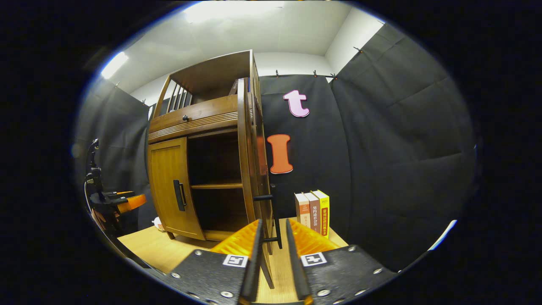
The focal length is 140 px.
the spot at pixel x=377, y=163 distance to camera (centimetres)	72
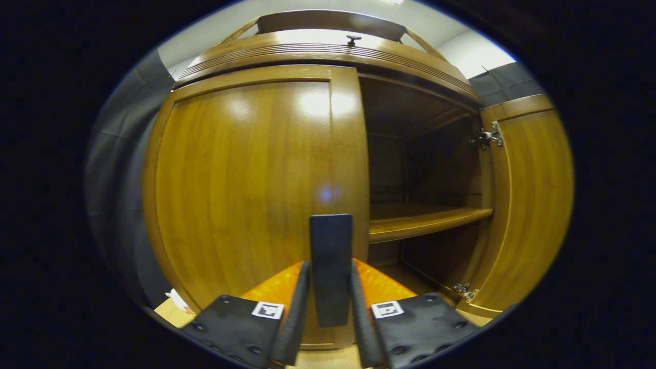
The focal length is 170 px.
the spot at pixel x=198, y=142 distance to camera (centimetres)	12
